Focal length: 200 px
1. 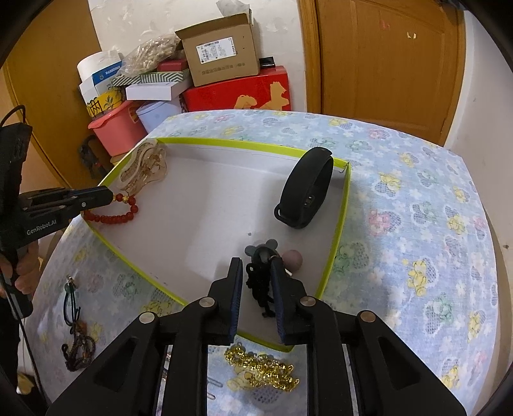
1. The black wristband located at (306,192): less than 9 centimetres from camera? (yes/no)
no
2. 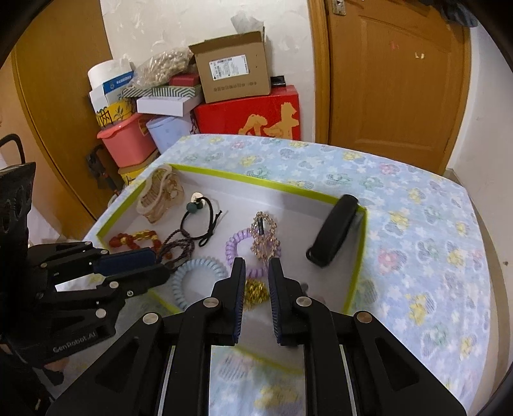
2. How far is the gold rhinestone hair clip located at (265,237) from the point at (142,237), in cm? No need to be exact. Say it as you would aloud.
fifteen centimetres
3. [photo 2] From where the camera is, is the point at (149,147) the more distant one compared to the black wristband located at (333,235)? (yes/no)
yes
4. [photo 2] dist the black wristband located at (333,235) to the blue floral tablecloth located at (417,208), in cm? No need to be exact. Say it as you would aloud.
sixteen centimetres
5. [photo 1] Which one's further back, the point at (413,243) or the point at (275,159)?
the point at (275,159)
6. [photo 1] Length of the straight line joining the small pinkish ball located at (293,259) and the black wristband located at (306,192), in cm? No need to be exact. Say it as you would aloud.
five centimetres
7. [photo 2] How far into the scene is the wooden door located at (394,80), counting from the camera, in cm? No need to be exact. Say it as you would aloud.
fifty-four centimetres
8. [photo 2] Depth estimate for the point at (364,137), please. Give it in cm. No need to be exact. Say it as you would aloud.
eighty centimetres
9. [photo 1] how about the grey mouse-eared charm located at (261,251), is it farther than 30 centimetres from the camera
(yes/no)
no
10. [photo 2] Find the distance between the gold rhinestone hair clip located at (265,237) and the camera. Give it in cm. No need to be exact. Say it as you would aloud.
eighteen centimetres
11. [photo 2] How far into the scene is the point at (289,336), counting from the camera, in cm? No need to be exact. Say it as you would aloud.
seven centimetres
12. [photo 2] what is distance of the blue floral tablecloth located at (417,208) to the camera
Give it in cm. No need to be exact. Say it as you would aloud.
nineteen centimetres
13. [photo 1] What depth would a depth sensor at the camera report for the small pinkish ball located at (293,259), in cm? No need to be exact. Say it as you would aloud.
thirteen centimetres
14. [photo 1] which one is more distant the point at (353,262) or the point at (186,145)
the point at (186,145)
